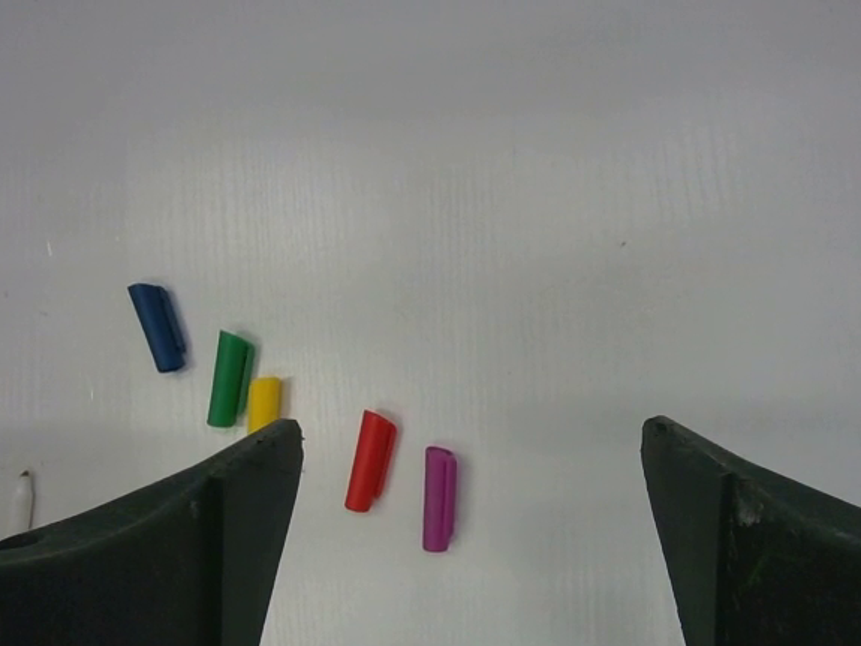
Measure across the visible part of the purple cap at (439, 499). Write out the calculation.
Actual size ~ 4.1 cm
Endpoints: (438, 551), (441, 449)
Size in pixels = sqrt((441 - 438)**2 + (551 - 449)**2) = 102 px
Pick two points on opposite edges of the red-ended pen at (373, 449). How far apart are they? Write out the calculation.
Actual size ~ 4.0 cm
Endpoints: (361, 511), (381, 416)
Size in pixels = sqrt((381 - 361)**2 + (511 - 416)**2) = 97 px
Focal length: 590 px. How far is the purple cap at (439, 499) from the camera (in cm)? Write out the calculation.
Distance = focal length * actual size / size in pixels = 590 * 4.1 / 102 = 23.7 cm
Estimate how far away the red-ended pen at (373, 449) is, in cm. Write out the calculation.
Distance = focal length * actual size / size in pixels = 590 * 4.0 / 97 = 24.3 cm
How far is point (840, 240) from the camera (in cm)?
22.6
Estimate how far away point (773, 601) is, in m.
0.084
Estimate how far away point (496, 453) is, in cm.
24.3
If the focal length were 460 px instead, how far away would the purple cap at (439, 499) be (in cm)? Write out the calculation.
Distance = focal length * actual size / size in pixels = 460 * 4.1 / 102 = 18.5 cm
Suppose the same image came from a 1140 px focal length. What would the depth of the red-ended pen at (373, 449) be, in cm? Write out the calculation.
Distance = focal length * actual size / size in pixels = 1140 * 4.0 / 97 = 47.0 cm
